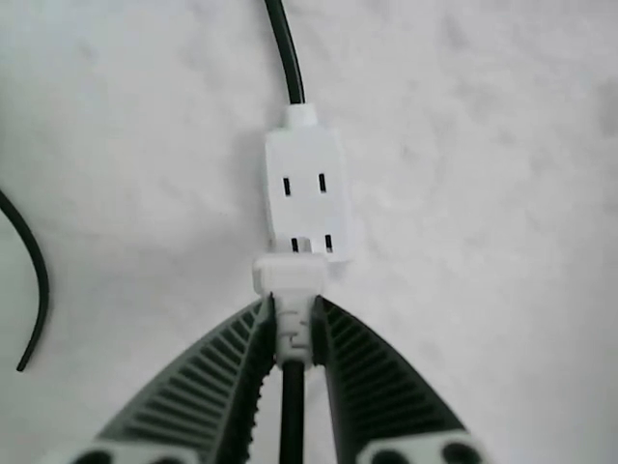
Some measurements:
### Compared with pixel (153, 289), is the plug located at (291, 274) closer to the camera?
Yep.

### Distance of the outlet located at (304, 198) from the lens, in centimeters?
15.5 cm.

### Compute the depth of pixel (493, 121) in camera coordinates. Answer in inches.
6.0 in.

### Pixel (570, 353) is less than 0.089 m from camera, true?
Nope.

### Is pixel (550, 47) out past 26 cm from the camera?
Nope.

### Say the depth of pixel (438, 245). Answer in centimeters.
17.0 cm.

